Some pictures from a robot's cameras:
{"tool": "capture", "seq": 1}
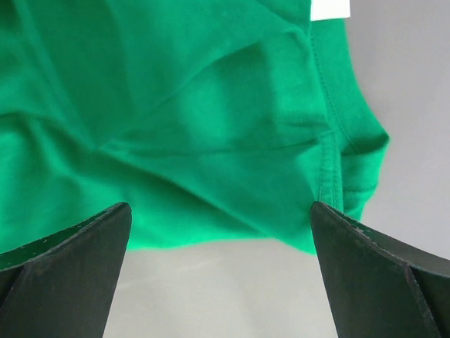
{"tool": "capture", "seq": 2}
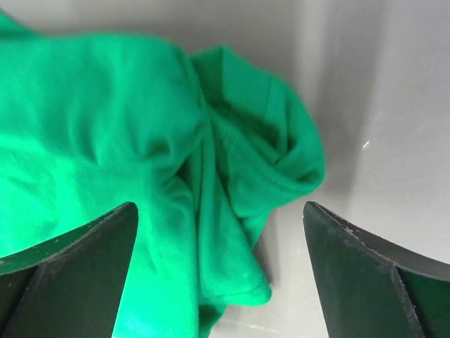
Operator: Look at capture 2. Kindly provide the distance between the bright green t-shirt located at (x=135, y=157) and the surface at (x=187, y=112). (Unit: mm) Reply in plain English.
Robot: Straight line: 29 millimetres.
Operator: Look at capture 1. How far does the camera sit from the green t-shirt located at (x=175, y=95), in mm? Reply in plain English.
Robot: It's 135 millimetres away.
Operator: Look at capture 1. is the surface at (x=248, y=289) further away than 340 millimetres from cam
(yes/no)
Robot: No
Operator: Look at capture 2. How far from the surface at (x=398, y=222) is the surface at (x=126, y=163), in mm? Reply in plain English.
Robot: Around 138 millimetres.
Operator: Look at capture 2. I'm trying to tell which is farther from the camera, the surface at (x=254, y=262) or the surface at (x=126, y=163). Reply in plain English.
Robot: I'd go with the surface at (x=254, y=262).
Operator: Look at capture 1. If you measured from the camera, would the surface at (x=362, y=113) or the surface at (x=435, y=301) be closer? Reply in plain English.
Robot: Closer: the surface at (x=435, y=301)
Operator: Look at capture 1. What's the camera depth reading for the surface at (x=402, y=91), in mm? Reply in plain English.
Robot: 163 millimetres, roughly.
